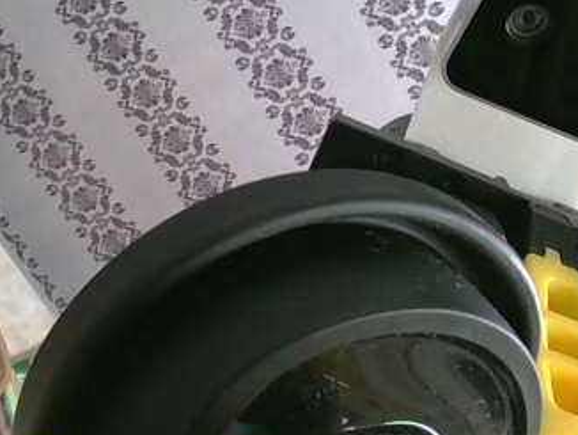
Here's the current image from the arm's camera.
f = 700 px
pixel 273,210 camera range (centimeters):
9.0
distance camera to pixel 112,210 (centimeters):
79.2
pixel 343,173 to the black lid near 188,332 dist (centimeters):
3.1
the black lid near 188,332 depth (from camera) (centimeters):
8.9
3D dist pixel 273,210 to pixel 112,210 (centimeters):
73.1
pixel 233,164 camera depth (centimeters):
76.4
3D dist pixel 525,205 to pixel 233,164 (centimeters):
60.4
